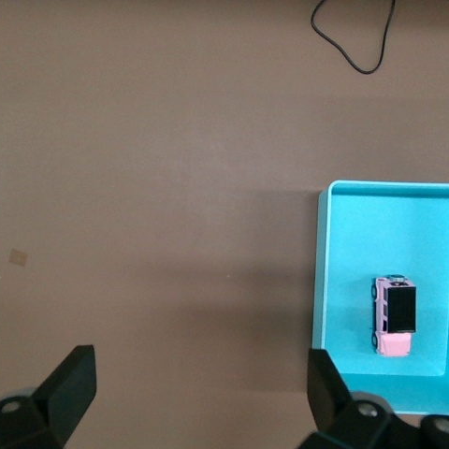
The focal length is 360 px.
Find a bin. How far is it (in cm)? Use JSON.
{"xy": [413, 186], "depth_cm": 47.3}
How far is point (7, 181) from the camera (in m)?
0.59
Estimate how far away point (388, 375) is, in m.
0.59
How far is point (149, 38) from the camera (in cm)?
57.7
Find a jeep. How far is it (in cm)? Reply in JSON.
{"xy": [394, 316], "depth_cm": 53.6}
